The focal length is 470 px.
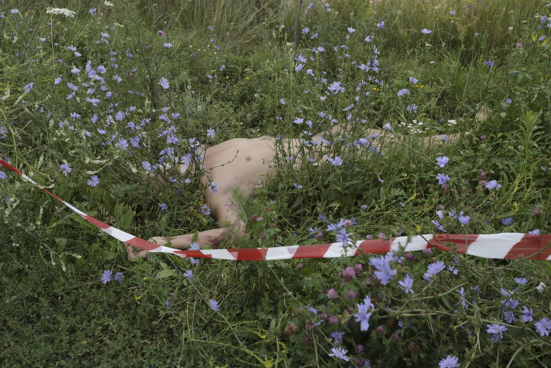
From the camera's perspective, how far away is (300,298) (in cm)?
194

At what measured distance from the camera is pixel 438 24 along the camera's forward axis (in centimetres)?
468

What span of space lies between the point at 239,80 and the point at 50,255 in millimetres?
2344

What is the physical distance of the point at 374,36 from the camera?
9.15ft

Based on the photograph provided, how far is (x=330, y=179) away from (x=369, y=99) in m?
0.53

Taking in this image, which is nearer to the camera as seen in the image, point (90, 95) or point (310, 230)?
point (310, 230)

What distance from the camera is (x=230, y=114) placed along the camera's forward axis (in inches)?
147

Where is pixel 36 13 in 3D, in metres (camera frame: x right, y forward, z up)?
(-2.48, 4.83, 1.77)

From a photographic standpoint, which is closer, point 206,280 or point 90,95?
point 206,280

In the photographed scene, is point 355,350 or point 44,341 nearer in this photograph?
point 355,350

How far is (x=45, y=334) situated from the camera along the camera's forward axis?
82.1 inches

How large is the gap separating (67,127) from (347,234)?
198 centimetres

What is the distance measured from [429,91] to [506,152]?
0.88 m

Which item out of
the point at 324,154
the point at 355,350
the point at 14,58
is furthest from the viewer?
the point at 14,58

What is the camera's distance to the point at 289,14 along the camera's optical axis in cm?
520

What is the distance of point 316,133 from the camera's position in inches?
133

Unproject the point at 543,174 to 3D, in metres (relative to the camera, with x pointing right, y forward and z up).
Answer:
(1.65, 2.88, 0.06)

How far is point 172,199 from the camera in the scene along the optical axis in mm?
2662

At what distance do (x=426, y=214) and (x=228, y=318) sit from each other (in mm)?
1328

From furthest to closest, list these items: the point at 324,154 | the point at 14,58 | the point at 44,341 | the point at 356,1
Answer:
the point at 356,1 → the point at 14,58 → the point at 324,154 → the point at 44,341

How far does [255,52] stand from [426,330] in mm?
3483

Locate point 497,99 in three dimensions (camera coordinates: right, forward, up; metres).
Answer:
(1.65, 3.47, 0.63)

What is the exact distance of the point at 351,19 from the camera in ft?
12.9
